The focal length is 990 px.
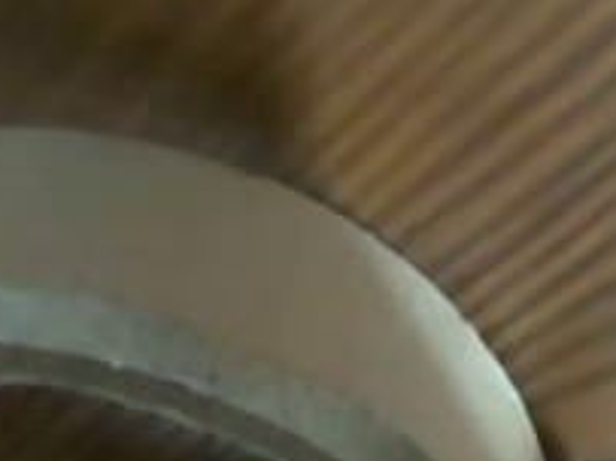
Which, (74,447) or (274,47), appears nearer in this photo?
(274,47)

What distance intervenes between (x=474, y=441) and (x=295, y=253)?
20 millimetres

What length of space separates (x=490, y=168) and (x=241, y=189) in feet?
0.068

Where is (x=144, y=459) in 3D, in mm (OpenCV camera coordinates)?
(-16, 23, 106)

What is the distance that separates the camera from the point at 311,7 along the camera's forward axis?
0.262 ft

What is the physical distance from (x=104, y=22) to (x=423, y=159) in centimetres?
2.8

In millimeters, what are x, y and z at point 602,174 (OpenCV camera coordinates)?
(25, -5, 81)

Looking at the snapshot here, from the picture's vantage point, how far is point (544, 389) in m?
0.093

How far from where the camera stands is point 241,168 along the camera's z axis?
88 millimetres

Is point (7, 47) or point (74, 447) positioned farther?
point (74, 447)

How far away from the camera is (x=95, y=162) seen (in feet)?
0.270

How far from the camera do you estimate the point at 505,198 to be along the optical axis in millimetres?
84

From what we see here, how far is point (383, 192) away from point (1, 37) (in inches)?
1.32

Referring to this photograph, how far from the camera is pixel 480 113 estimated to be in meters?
0.081

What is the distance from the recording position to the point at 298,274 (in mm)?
78

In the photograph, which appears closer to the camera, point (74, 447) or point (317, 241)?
point (317, 241)

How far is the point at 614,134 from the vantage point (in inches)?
3.12

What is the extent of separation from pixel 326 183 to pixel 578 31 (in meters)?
0.025

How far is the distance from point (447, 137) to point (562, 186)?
0.011 metres

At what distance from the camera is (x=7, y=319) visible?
6.9cm

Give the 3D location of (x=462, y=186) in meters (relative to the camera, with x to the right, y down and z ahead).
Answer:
(0.013, -0.004, 0.085)
